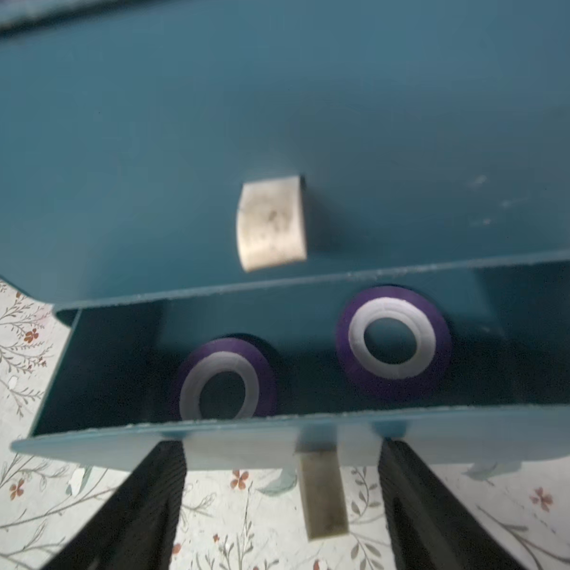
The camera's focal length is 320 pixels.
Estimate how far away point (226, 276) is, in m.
0.101
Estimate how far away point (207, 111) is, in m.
0.060
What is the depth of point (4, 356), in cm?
30.5
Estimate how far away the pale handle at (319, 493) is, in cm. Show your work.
True size ≈ 1.4 cm
Opposite edges: (301, 497), (343, 490)
Apparent size = √((343 − 301)² + (497 − 490)²) = 43 px
Depth = focal length × true size ÷ apparent size = 320 × 1.4 ÷ 43 = 10.4 cm
